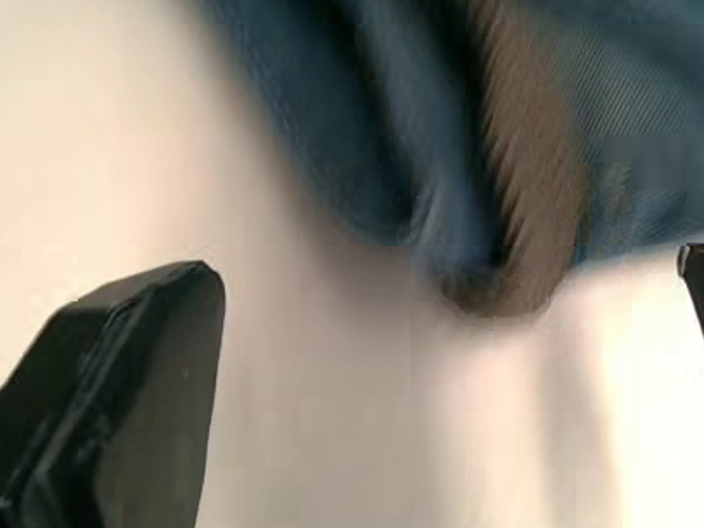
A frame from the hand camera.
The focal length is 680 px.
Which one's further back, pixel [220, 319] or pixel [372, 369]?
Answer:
Farther: pixel [372, 369]
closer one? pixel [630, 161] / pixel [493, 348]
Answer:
Pixel [630, 161] is closer.
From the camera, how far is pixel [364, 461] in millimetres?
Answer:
144 mm or so.
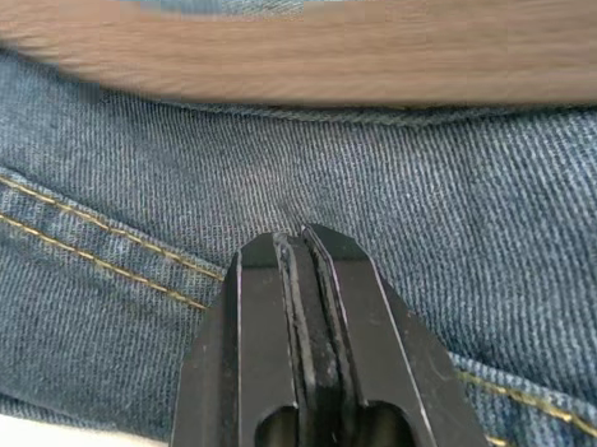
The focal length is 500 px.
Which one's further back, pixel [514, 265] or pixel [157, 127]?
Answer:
Farther: pixel [157, 127]
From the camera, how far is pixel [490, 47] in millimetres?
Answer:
92 mm or so.
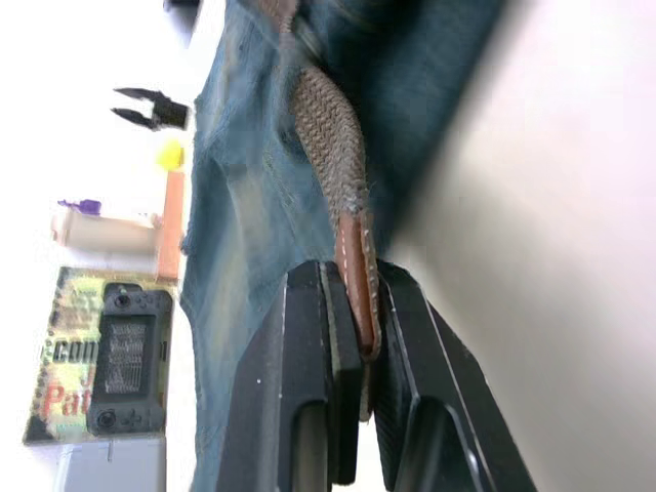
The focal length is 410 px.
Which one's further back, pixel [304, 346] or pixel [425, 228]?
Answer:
Farther: pixel [425, 228]
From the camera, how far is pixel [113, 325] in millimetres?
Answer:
571 mm or so.
